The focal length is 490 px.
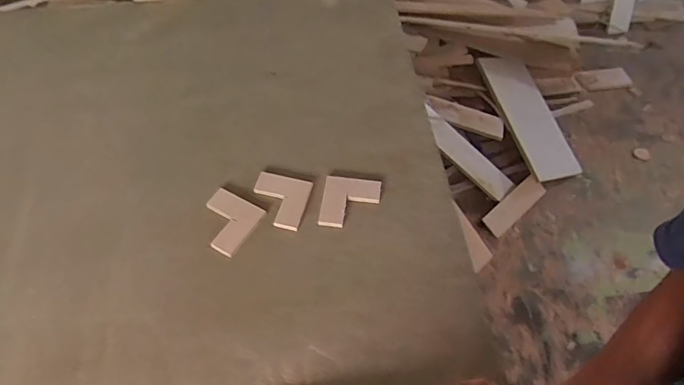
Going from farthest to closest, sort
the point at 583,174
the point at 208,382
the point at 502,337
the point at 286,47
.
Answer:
the point at 583,174 > the point at 502,337 > the point at 286,47 > the point at 208,382

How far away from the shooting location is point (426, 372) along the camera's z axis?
0.622 metres

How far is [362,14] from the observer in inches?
40.97

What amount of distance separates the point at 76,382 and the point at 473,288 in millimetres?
543

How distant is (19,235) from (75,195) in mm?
95

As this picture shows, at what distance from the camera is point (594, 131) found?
177.7cm

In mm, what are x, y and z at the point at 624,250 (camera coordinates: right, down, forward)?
(888, 181, 1526)

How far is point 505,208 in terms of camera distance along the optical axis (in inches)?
63.64

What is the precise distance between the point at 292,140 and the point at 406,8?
0.955 m

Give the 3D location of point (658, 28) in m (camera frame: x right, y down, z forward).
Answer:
(1.238, -0.641, 1.897)

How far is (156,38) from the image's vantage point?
38.61 inches

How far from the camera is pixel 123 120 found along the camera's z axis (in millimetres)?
853

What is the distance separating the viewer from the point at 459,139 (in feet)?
5.338

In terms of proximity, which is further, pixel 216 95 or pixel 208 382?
pixel 216 95

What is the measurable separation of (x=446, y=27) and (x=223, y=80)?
936mm

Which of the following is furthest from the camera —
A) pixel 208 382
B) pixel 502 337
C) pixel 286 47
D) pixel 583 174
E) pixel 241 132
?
pixel 583 174

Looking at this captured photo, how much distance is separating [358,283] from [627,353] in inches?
12.91

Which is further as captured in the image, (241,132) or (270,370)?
(241,132)

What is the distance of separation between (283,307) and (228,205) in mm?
195

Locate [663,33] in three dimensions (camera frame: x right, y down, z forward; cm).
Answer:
(126.4, -62.6, 190.6)

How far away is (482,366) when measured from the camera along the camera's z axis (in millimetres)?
629

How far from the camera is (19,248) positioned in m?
0.709

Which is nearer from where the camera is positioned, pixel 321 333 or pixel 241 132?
pixel 321 333
